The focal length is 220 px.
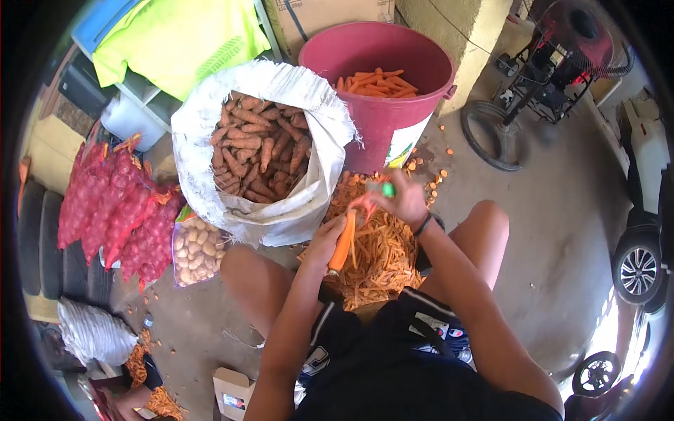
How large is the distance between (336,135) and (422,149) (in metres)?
0.626

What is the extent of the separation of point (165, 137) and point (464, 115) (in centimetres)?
157.1

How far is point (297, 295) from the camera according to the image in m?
0.388

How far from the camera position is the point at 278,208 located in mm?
520

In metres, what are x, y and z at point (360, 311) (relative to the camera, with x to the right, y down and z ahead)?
(0.040, 0.256, 0.548)

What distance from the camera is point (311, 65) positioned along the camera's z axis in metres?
0.623

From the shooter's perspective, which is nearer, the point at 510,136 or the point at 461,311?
the point at 461,311

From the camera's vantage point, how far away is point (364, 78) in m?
0.752

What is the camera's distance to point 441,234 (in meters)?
0.396

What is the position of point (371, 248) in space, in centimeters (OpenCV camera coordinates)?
(7.9, 10.0, 66.5)

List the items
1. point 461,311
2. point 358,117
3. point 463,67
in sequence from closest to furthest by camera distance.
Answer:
point 461,311, point 358,117, point 463,67

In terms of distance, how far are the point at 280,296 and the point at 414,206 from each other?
33.9 centimetres

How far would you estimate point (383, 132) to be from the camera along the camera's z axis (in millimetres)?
584

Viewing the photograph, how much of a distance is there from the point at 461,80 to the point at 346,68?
560mm

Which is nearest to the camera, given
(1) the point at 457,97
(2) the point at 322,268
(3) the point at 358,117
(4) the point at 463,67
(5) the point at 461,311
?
(5) the point at 461,311

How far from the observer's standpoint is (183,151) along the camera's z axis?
0.421m

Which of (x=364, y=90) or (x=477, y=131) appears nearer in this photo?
(x=364, y=90)

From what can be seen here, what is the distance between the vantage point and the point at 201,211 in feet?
1.552

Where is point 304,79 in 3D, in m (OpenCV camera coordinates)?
(-0.097, -0.319, 0.426)

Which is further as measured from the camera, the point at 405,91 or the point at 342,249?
the point at 405,91

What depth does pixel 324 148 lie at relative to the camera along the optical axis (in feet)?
1.593

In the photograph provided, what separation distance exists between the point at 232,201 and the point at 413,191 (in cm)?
47.2

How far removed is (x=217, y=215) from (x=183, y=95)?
617 mm
